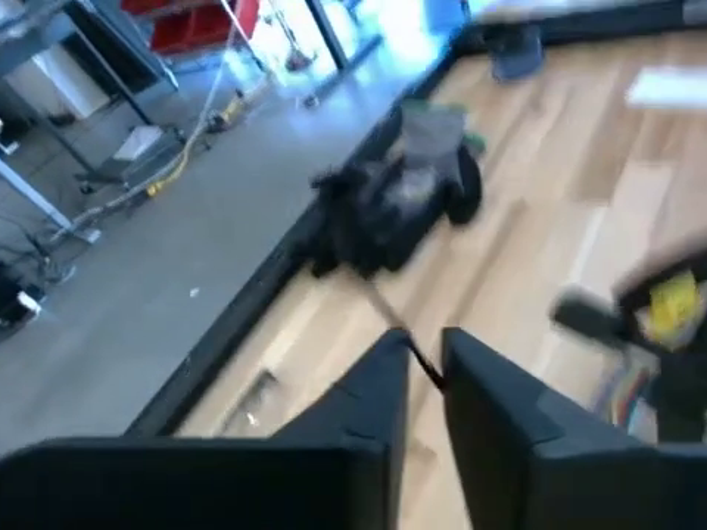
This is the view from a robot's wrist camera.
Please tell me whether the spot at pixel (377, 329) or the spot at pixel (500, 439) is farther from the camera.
The spot at pixel (377, 329)
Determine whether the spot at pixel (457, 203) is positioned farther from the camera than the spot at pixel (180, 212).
No
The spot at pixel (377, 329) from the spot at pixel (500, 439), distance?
330 mm
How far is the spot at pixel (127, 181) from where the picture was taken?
3310 mm
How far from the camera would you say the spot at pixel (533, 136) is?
481 mm
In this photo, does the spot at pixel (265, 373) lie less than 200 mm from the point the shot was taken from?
No
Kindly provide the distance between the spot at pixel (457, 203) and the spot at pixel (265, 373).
231 mm
